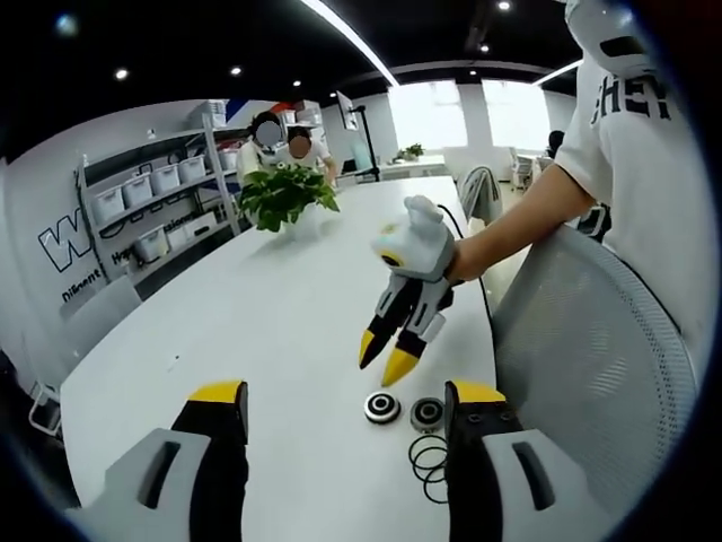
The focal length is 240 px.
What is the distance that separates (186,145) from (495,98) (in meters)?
5.989

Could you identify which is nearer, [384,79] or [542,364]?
[542,364]

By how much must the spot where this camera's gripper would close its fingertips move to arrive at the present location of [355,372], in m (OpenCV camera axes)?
(-0.005, 0.080, 0.205)

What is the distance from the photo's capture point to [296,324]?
1.458 feet

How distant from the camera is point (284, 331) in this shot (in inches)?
16.97

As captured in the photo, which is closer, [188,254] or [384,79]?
[188,254]

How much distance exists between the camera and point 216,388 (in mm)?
87

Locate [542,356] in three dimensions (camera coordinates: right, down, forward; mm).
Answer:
(228, 100, 215)

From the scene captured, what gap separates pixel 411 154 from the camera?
13.623ft

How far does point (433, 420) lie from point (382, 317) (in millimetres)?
137

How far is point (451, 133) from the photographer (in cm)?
442.0

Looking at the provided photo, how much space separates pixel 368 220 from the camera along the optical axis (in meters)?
0.943

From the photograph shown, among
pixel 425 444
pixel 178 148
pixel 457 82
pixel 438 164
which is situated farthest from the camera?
pixel 457 82

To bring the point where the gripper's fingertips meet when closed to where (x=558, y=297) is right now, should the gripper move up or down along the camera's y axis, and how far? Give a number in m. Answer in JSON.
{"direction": "up", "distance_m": 0.030}

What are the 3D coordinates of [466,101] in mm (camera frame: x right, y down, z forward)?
(2494, -3939, 3933)

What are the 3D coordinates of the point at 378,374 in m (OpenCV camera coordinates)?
(0.030, 0.138, 0.310)

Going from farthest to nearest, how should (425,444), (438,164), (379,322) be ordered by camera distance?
(438,164)
(379,322)
(425,444)

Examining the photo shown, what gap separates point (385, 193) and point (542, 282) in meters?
1.265

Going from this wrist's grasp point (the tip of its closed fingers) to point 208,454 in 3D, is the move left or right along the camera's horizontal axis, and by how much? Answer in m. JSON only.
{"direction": "left", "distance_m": 0.050}

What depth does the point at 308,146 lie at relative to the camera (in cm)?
144.8

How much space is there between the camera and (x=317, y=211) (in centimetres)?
128.7

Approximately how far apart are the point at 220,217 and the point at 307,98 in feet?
11.581

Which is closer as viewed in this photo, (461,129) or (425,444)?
(425,444)

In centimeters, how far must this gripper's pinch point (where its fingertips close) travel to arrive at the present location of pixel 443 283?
16.0

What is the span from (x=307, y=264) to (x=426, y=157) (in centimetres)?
479.2

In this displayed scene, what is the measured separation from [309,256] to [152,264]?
179.6 centimetres

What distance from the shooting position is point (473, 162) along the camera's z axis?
4621 mm
